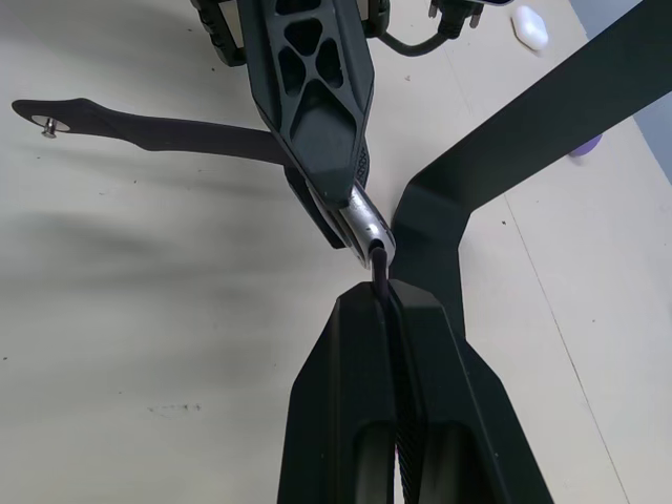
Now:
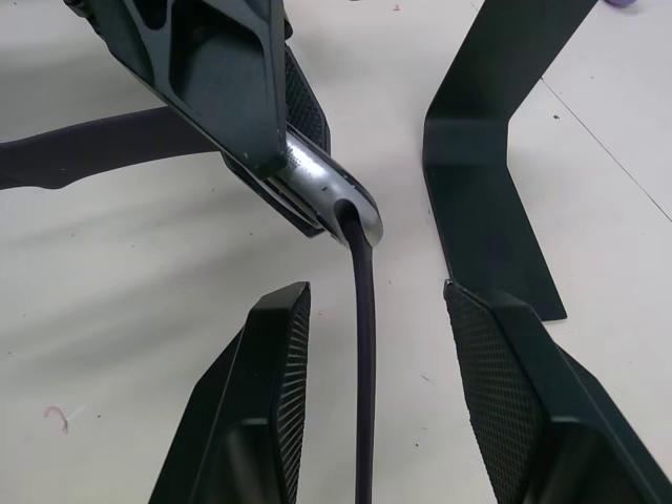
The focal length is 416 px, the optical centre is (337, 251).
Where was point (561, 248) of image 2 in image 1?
[479, 333]
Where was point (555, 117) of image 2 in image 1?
[503, 222]
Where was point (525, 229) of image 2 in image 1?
[457, 307]
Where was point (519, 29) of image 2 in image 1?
[509, 145]
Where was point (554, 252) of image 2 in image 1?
[473, 335]
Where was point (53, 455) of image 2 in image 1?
out of view
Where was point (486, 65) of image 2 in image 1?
[474, 161]
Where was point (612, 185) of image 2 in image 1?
[530, 295]
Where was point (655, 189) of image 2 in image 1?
[559, 310]
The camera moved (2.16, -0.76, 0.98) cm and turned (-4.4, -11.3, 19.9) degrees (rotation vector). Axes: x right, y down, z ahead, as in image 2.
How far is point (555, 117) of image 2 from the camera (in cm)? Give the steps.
Match in image 1: (503, 222)
Lens distortion: small
Corrected for the turn = (503, 222) rotated by (4.4, 11.3, -19.9) degrees = (580, 109)
Parallax in x = 580 - 555 = 25 px
Pixels from centre = 580 - 337 = 243 px
Depth = (focal length * move right - pixels from centre * move ahead) / parallax = (416 * 2.16 - 243 * 0.98) / 25 = (898.56 - 238.14) / 25 = 660.42 / 25 = 26.4 cm
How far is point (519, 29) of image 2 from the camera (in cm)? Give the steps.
Match in image 1: (509, 145)
Lens distortion: small
Corrected for the turn = (509, 145) rotated by (4.4, 11.3, -19.9) degrees = (559, 23)
Parallax in x = 559 - 519 = 40 px
Pixels from centre = 559 - 337 = 222 px
Depth = (focal length * move right - pixels from centre * move ahead) / parallax = (416 * 2.16 - 222 * 0.98) / 40 = (898.56 - 217.56) / 40 = 681 / 40 = 17.0 cm
